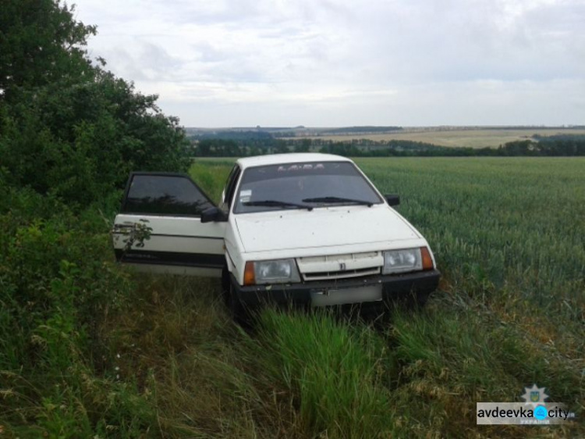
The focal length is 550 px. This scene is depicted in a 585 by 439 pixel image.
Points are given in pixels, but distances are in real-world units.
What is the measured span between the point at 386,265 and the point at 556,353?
1.32 m

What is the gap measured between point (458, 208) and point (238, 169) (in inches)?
239

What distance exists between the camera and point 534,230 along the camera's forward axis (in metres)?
7.76

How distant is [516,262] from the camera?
237 inches

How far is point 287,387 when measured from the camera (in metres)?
3.42

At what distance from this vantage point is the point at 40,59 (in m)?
16.4

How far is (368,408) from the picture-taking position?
9.91 ft

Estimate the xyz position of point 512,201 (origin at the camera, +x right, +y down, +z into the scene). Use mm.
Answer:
(4953, -412, 12453)

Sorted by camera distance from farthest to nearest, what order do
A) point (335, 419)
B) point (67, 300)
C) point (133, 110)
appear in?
point (133, 110), point (67, 300), point (335, 419)

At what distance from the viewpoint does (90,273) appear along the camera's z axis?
4137mm

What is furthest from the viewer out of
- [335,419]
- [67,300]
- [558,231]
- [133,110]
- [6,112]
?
[133,110]

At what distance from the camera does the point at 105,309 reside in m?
4.16

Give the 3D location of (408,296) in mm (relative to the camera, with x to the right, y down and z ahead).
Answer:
(912, 605, 4359)

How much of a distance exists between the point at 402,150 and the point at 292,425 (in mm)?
53755

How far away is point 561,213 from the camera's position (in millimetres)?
9953

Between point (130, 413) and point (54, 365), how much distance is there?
0.65m

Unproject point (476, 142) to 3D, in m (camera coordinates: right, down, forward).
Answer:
(20.07, -8.40, 60.53)

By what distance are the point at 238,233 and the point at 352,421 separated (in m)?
2.19

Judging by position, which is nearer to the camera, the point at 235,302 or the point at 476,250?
the point at 235,302

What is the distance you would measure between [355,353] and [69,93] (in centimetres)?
855

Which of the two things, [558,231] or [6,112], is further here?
[6,112]

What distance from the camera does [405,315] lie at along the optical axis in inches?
171

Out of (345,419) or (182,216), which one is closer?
(345,419)
